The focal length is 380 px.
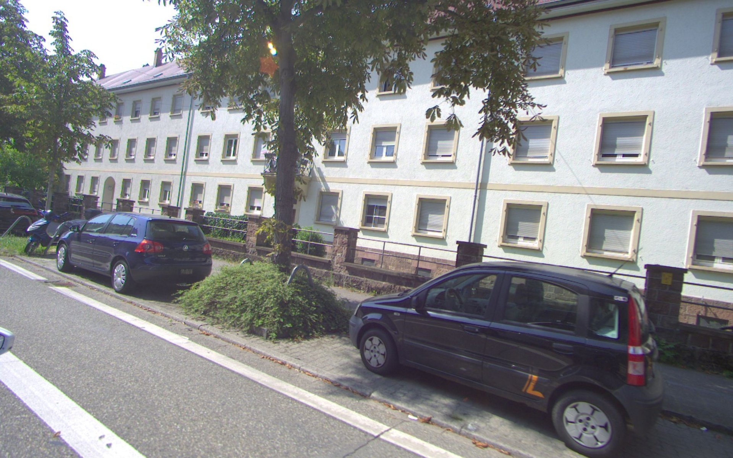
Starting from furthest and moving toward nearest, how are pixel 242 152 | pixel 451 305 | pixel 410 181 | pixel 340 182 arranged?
1. pixel 242 152
2. pixel 340 182
3. pixel 410 181
4. pixel 451 305

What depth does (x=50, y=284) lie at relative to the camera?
740cm

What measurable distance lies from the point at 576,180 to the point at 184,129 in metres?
23.7

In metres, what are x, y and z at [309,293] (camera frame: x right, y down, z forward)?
(-0.99, 0.87, 6.29)

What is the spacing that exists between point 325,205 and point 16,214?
38.6 feet

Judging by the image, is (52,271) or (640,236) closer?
(52,271)

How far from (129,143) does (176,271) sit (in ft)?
91.2

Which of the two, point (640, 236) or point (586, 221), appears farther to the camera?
point (586, 221)

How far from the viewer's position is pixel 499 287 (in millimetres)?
3878

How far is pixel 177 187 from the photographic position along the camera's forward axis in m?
25.4

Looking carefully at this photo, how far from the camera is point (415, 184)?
52.9 ft

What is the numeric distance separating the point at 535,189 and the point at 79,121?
1525 cm

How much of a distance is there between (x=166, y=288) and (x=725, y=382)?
1019cm

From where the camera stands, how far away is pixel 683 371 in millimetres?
6189

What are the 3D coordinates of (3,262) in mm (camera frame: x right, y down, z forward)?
(-8475, 506, 8757)

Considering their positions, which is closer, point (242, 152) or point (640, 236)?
point (640, 236)

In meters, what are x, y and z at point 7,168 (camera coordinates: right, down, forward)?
(-30.68, -5.80, 32.04)

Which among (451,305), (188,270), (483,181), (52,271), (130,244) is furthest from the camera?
(483,181)

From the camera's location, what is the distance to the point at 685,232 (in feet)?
37.2

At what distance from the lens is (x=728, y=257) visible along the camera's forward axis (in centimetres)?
1093

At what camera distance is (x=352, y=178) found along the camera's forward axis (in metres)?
17.8

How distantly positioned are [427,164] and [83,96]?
1203 centimetres

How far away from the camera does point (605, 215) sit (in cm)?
1256
